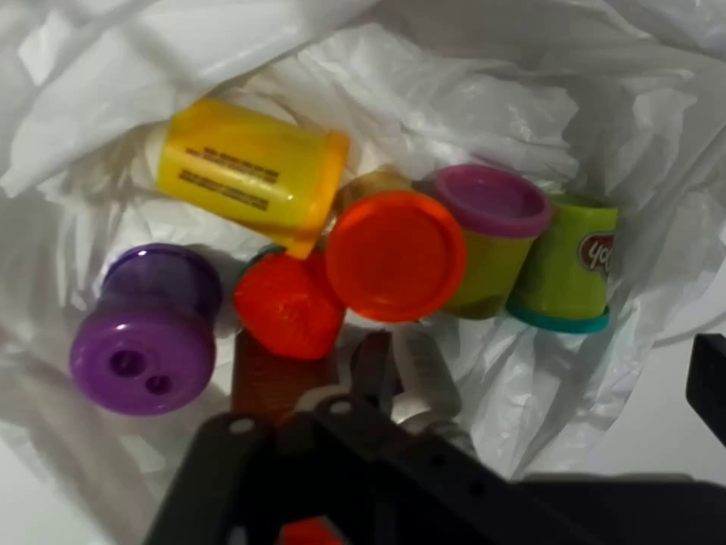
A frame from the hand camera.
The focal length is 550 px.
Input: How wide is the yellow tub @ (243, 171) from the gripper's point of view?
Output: 1.5 in
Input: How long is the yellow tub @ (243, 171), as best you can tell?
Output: 2.2 in
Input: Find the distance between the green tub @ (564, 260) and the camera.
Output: 9.2 in
